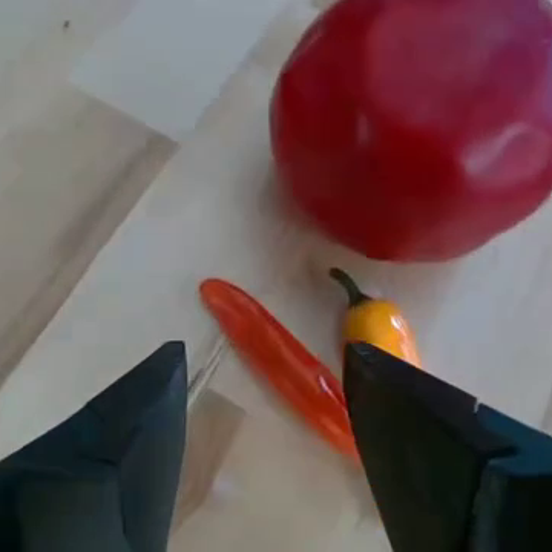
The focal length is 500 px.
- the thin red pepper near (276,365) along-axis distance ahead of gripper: 1 centimeter
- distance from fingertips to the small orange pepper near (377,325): 3 centimeters
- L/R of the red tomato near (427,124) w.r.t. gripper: right
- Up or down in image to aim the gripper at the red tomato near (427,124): up
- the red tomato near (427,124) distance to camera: 9 centimeters
